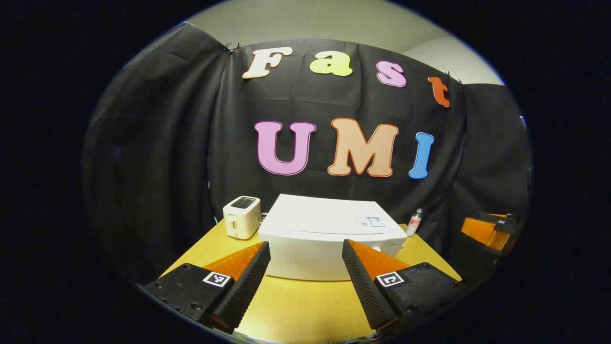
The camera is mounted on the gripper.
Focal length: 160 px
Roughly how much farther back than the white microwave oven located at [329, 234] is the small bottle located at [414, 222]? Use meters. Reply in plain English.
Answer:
Just about 0.251 meters.
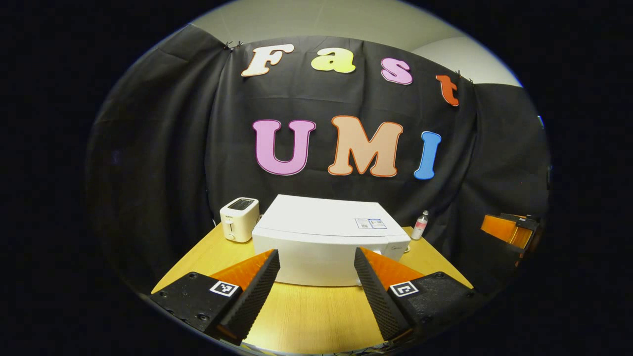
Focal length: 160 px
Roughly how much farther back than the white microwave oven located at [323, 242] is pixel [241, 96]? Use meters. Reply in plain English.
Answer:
Just about 0.346 meters.
